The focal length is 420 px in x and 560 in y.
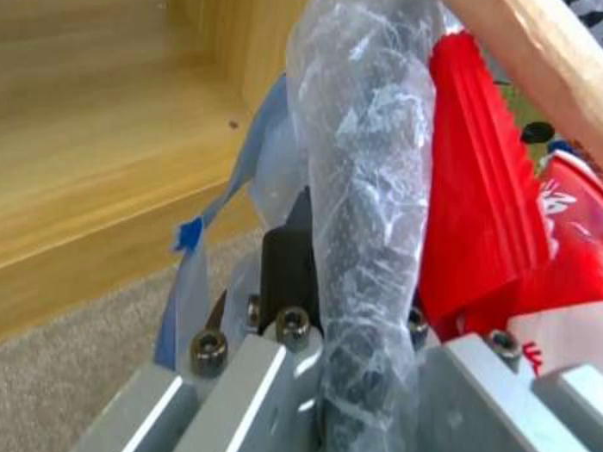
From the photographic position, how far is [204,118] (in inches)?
22.97

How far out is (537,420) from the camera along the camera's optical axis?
73mm

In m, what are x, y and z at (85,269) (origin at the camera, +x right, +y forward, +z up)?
(-0.243, 0.467, -0.036)

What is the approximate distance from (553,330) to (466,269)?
0.03 metres

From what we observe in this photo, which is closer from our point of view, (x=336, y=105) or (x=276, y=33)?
(x=336, y=105)

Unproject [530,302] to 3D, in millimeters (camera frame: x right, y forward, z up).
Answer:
(64, 121, -16)

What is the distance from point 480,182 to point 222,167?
0.46 meters

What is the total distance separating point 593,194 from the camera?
0.13 m

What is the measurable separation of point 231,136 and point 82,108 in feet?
0.63

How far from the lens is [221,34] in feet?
2.07

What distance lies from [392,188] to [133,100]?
0.54 m

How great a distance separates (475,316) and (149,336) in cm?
45.2

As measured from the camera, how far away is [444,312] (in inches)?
4.66

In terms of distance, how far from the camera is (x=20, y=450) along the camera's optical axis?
0.40 m

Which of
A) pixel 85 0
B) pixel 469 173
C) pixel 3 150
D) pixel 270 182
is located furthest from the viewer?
pixel 85 0

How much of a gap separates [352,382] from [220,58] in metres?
0.61

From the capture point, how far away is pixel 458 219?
4.49 inches

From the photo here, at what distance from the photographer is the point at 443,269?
0.12 meters

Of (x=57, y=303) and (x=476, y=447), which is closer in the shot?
(x=476, y=447)

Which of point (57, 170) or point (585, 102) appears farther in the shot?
point (57, 170)

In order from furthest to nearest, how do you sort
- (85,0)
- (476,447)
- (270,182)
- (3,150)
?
(85,0) > (3,150) > (270,182) > (476,447)

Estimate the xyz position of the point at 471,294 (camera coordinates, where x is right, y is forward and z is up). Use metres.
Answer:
(0.044, 0.112, -0.013)

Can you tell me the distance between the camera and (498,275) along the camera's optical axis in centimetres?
10.7
